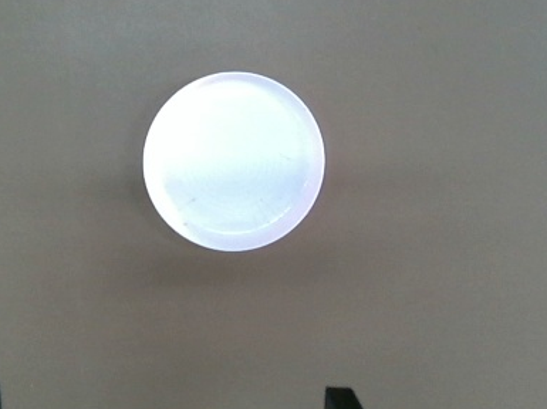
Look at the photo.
Is the white plate more than 10 inches in width? (yes/no)
No
How far away does the white plate sit from the point where this was shot?
22.4 inches
